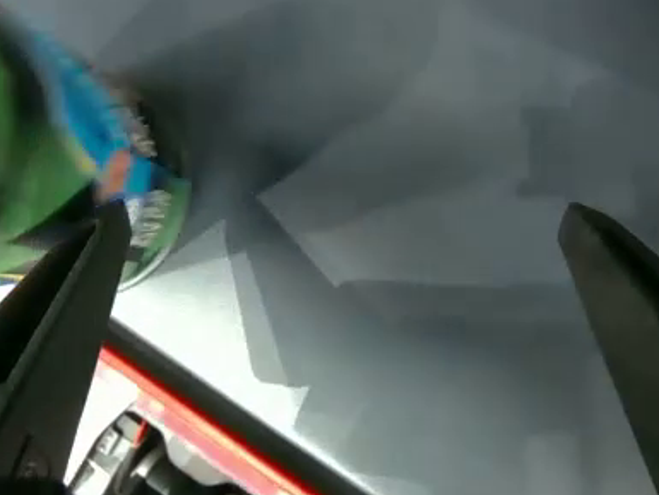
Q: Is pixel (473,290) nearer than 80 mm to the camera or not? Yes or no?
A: No.
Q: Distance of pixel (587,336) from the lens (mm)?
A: 152 mm.
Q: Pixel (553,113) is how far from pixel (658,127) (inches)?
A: 1.1 in.
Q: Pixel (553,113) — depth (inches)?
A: 6.3 in.
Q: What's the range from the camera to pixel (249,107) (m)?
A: 0.169 m.
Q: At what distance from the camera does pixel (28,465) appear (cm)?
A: 7.7 cm.
